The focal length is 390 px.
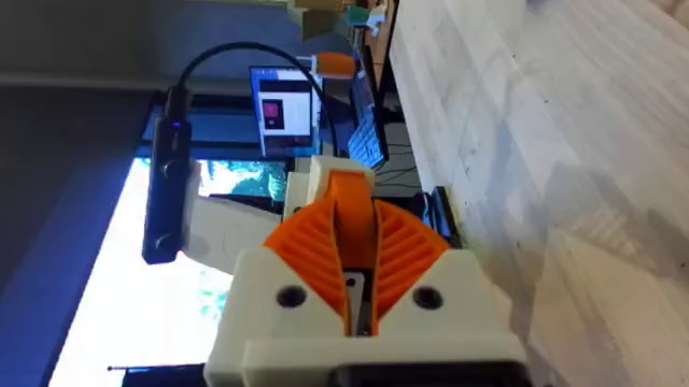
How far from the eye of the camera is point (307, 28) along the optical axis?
114.67 inches

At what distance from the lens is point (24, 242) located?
2790 millimetres

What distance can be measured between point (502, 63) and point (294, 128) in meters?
2.225

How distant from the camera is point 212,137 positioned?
422.1cm

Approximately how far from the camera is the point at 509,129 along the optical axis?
0.351m

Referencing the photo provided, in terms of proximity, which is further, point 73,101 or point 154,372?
point 73,101

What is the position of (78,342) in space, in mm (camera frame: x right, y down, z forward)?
(-1693, 967, 2454)

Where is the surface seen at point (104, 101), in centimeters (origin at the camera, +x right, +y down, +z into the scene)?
(-245.8, -87.3, 395.8)

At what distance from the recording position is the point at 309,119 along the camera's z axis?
2.471m

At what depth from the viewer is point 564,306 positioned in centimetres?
27.0

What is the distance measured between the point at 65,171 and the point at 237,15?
6.565ft

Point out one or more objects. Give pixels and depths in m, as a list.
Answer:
- screen (282, 108): 2.403 m

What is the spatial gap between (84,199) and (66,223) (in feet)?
0.829

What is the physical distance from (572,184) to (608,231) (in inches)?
1.75

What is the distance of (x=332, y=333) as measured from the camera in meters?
0.106

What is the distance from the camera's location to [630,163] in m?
0.220

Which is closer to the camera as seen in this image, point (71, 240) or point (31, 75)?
point (71, 240)

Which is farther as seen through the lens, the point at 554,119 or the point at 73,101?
the point at 73,101
